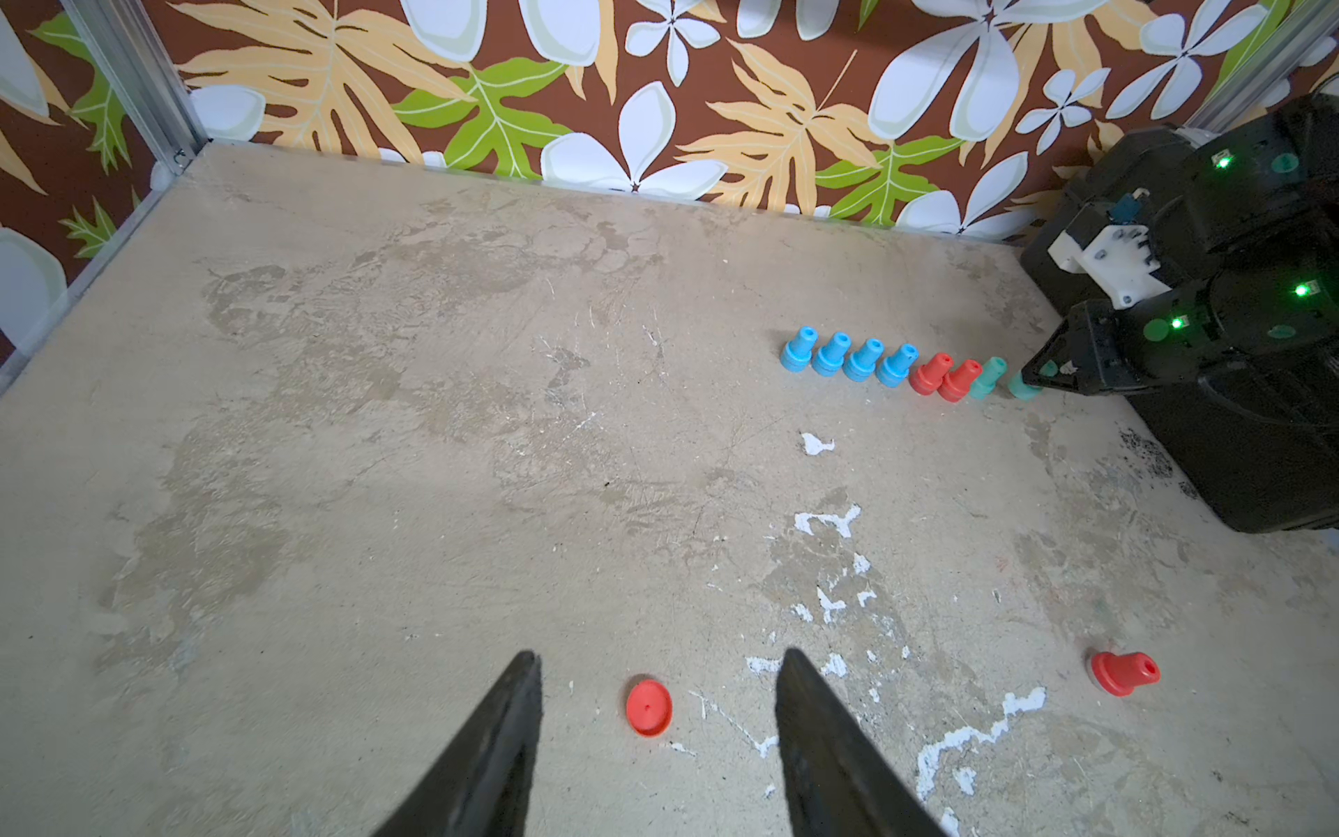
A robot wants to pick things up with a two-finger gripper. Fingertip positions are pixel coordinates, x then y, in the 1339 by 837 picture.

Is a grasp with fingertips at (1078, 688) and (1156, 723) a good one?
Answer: No

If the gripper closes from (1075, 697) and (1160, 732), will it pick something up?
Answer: No

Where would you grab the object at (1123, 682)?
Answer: [[1089, 637], [1133, 715]]

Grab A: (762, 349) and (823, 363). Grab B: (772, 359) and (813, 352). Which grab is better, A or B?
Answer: B

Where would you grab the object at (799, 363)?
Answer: [[791, 333], [795, 382]]

